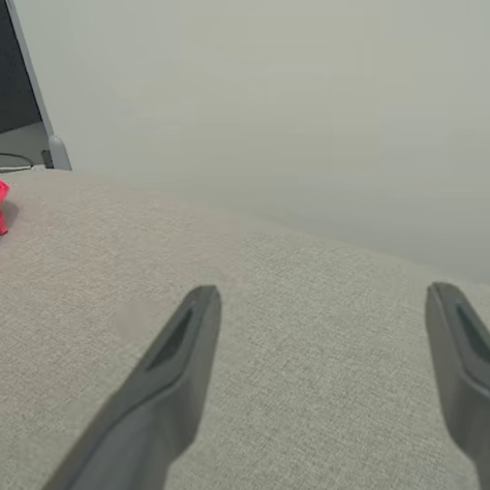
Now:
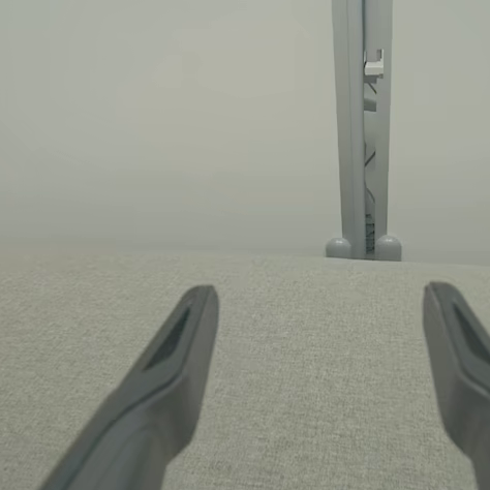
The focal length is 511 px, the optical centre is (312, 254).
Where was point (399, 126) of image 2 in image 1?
out of view
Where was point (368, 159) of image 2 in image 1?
out of view
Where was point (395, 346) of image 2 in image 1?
out of view
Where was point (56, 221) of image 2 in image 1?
[249, 175]
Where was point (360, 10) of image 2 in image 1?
out of view
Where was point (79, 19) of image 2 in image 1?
out of view
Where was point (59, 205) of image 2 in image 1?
[256, 158]
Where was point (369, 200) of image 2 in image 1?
out of view
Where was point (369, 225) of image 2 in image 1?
out of view
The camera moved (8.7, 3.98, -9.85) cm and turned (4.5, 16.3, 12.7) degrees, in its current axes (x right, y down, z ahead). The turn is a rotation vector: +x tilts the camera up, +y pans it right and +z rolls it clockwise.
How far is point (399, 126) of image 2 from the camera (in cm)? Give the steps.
Same point in image 1: out of view, so can't triangulate
Depth by eye: about 68.1 cm
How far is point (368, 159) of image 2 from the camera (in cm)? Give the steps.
Same point in image 1: out of view, so can't triangulate
Depth by eye: about 71.7 cm
